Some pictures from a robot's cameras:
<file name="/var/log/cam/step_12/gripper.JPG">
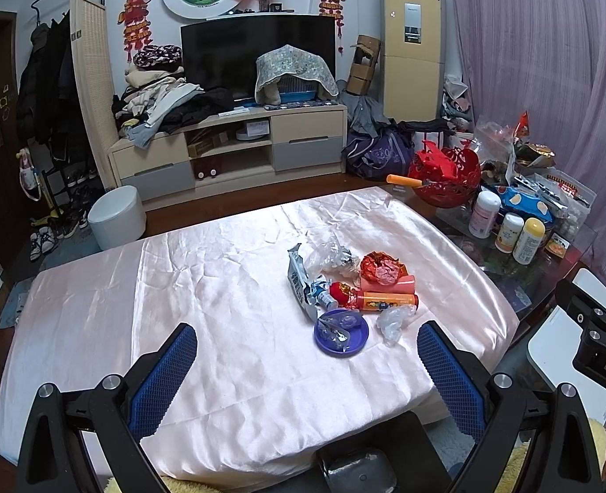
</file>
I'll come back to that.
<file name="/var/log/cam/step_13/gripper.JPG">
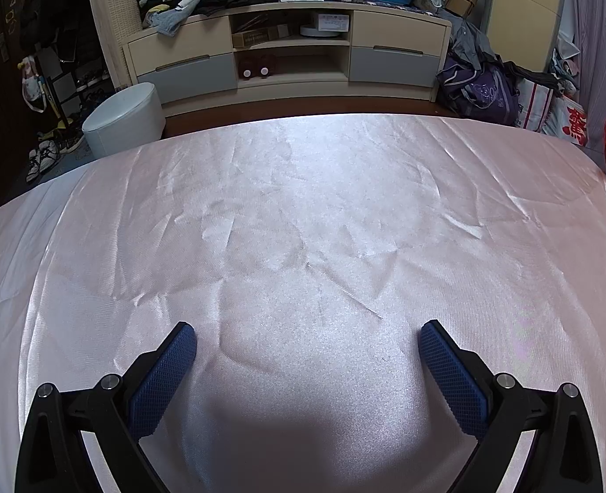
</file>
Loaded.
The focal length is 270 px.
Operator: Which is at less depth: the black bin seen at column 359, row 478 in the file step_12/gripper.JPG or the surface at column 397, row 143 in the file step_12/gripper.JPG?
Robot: black bin seen at column 359, row 478 in the file step_12/gripper.JPG
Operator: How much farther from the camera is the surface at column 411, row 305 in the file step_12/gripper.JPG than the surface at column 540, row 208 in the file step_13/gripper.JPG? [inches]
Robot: 8.7
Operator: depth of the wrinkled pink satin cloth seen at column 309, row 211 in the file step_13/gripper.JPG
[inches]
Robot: 6.1
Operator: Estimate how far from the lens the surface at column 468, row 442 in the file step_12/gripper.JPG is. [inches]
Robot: 18.7
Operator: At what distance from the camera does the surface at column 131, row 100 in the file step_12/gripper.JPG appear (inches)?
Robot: 49.8
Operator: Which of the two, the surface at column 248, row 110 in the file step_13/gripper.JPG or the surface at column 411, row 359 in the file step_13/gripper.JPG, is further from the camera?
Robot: surface at column 248, row 110 in the file step_13/gripper.JPG
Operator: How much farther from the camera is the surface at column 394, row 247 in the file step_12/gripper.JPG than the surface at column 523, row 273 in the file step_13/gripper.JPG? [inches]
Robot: 15.7
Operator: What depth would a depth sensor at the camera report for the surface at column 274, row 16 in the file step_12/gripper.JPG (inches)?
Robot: 53.4
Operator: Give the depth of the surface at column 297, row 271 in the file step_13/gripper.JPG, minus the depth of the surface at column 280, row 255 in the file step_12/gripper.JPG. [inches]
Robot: -15.3
